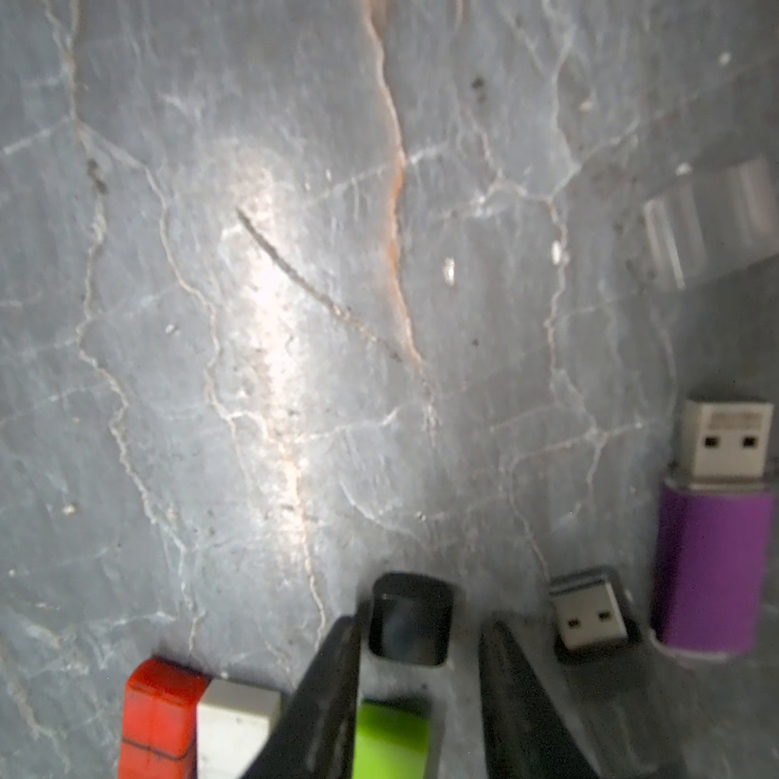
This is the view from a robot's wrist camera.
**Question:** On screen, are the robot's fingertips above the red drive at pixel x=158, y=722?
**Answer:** Yes.

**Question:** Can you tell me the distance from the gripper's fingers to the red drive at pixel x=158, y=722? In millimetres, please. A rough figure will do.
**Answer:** 67mm.

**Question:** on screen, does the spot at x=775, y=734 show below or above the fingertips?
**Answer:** Below.

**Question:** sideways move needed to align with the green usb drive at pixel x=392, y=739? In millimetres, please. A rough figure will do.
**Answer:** Left 8mm.

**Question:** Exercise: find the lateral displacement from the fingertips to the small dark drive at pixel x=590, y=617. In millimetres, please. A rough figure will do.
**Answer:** Right 31mm.

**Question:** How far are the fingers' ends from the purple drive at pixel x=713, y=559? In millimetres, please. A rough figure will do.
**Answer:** 58mm.

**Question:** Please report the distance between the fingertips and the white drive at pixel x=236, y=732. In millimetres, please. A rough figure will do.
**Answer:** 51mm.

